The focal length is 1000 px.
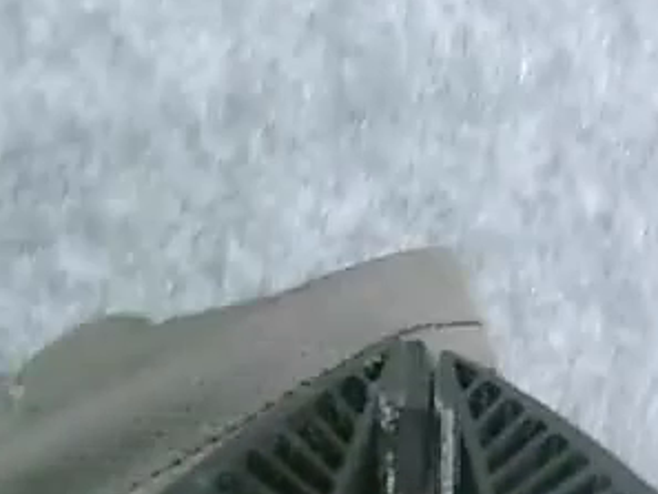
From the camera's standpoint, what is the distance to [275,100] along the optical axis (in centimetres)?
18.4

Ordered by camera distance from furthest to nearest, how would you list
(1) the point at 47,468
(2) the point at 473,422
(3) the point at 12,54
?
(3) the point at 12,54 → (1) the point at 47,468 → (2) the point at 473,422

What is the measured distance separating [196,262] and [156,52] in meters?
0.038

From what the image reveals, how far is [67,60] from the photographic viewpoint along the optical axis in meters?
0.174

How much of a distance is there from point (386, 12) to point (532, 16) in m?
0.034

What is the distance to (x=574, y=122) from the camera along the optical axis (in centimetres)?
20.6

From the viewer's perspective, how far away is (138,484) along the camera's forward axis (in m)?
0.152

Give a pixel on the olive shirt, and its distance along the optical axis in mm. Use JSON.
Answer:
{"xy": [72, 444], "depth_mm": 151}

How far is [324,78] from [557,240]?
5.6cm

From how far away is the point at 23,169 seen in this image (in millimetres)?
168

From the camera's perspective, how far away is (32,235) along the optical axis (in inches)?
6.53

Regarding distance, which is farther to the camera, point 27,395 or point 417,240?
point 417,240

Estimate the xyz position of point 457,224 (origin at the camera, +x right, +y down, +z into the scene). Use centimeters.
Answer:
(2.4, -0.4, 19.0)

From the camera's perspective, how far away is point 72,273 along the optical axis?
0.166 m

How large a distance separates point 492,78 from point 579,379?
63mm

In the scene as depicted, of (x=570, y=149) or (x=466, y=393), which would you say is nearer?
(x=466, y=393)

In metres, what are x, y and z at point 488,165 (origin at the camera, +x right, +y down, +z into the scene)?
(0.031, -0.016, 0.196)

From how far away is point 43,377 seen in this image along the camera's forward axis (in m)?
0.155
